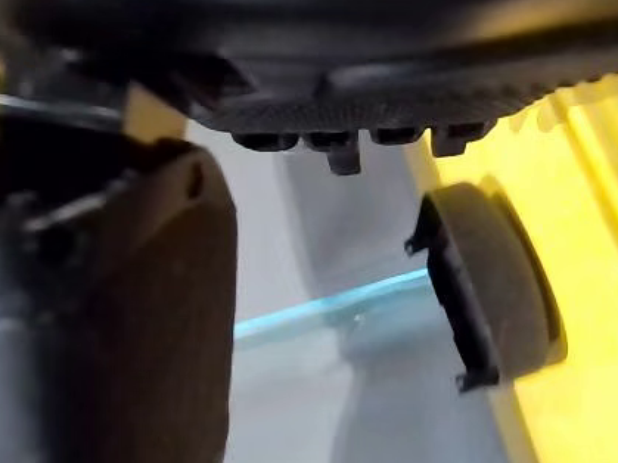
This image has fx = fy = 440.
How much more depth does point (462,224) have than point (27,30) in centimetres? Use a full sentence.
The depth of point (462,224) exceeds that of point (27,30) by 17.9 centimetres.
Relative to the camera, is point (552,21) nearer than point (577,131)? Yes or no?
Yes.
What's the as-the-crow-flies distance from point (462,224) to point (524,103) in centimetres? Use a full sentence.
As the crow flies, point (462,224) to point (524,103) is 16.7 centimetres.
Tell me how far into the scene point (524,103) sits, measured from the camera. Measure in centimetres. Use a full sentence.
The camera sees point (524,103) at a depth of 7.1 centimetres.
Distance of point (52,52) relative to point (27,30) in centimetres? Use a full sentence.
distance from point (27,30) to point (52,52) is roughly 0.3 centimetres
